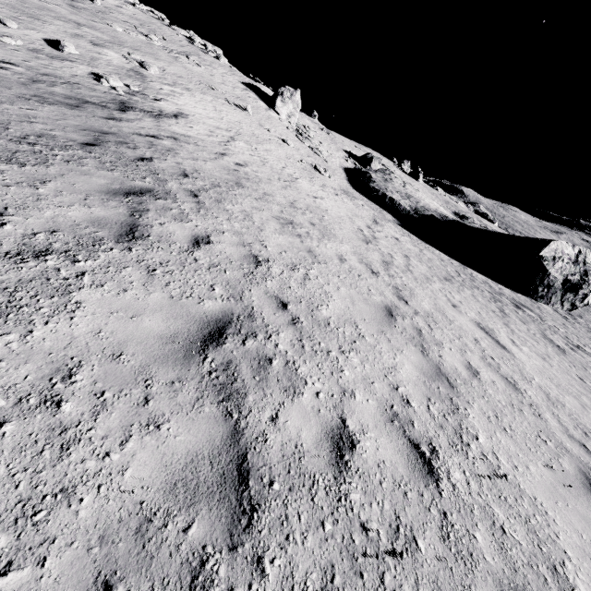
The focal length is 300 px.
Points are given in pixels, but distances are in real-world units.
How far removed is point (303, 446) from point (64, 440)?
1984 millimetres

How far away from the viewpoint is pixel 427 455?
11.3 feet

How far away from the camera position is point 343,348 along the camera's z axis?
453cm

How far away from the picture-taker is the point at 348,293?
6.42m

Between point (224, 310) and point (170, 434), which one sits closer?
point (170, 434)

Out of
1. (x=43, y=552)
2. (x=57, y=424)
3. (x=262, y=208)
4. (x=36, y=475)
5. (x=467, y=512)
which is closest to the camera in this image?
(x=43, y=552)

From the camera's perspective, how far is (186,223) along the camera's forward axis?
5812 millimetres

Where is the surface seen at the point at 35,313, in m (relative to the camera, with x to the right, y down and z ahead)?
(-2.60, 0.18, 2.96)

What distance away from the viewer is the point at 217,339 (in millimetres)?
3641

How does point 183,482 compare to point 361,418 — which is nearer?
point 183,482

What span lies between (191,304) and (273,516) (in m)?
2.62

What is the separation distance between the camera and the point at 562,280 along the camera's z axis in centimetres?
2434

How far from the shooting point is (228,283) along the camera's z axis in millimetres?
4719

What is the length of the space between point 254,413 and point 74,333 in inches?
77.4

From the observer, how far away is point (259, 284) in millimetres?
5031

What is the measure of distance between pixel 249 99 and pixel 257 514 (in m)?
34.3

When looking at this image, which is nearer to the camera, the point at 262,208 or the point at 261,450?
the point at 261,450

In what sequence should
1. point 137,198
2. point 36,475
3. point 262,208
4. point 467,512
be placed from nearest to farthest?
point 36,475 < point 467,512 < point 137,198 < point 262,208

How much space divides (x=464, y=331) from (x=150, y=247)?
297 inches

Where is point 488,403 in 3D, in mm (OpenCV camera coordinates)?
(3332, 1853, 5090)

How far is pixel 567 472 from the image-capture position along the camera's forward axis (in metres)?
4.35

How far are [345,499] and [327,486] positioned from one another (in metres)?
0.19

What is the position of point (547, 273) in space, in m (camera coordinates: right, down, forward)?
(20.37, -1.76, 23.92)
